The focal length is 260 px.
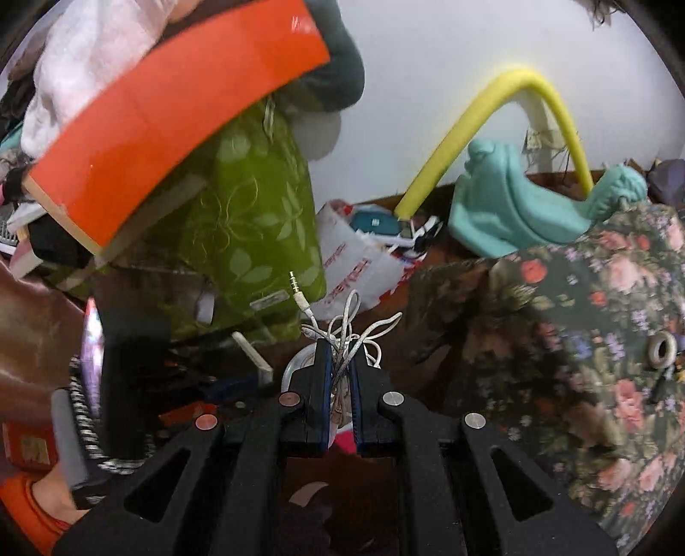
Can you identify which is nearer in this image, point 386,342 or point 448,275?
point 448,275

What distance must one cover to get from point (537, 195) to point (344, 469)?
87.1 centimetres

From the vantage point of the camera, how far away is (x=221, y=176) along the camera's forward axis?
213mm

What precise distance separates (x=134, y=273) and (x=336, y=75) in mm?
469

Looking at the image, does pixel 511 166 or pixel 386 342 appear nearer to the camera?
pixel 511 166

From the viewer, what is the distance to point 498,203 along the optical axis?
0.567m

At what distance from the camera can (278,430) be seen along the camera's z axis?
2.48 inches

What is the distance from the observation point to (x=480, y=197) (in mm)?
597

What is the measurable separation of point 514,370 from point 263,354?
26.59 inches

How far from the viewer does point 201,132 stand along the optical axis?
0.156 meters

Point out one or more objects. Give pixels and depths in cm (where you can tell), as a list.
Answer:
- teal toy [505, 205]: 55.6 cm
- flowered bedspread [600, 321]

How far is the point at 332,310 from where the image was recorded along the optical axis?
71.2 centimetres

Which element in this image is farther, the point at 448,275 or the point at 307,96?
the point at 307,96

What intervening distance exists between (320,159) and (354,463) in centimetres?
81.2

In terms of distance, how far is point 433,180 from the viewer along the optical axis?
0.735m

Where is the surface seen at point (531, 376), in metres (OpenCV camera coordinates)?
(0.178, 0.084, 0.178)

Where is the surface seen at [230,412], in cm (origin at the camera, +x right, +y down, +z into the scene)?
(-7.0, 8.8, 15.4)

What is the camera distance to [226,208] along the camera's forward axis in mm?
243
